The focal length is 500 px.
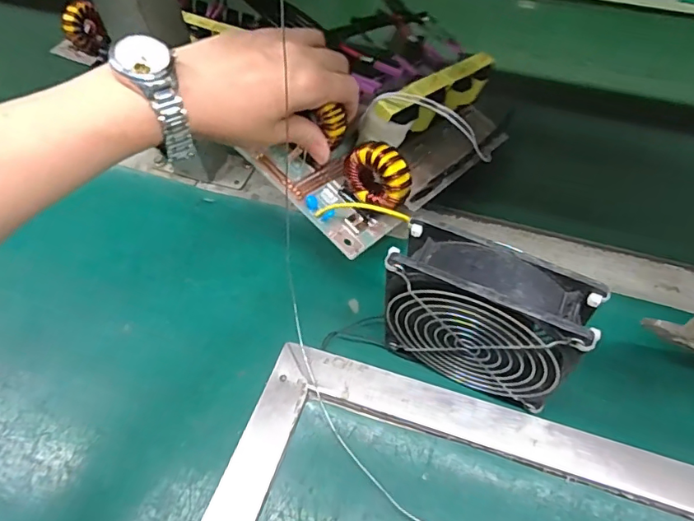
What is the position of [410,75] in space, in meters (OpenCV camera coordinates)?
(0.054, -0.157, 0.427)

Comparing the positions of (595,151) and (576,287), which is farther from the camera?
(595,151)

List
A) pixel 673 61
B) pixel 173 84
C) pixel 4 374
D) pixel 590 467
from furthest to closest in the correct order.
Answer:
1. pixel 673 61
2. pixel 4 374
3. pixel 590 467
4. pixel 173 84

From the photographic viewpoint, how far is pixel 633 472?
1.063 ft

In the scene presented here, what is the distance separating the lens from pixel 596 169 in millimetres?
474

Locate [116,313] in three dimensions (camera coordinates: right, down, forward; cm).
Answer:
(-18.4, 4.2, 41.4)

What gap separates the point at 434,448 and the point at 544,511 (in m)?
0.079

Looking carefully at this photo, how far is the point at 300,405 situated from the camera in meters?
0.360

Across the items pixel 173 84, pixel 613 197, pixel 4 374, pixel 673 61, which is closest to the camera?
pixel 173 84

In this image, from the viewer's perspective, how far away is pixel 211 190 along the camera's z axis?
0.490 meters

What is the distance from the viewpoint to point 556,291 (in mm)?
283

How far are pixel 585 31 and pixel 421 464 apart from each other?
0.578 metres

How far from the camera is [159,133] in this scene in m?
0.277

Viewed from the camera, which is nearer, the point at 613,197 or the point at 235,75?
the point at 235,75

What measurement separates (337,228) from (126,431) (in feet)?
0.678

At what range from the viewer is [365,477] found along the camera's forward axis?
1.098 ft

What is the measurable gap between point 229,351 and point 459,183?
0.933ft

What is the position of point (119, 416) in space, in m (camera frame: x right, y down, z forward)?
(-0.162, 0.112, 0.368)

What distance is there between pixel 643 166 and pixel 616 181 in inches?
1.07

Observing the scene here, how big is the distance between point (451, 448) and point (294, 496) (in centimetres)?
11.0

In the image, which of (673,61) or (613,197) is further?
(673,61)

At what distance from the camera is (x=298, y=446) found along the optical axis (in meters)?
0.347

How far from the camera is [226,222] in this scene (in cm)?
46.8
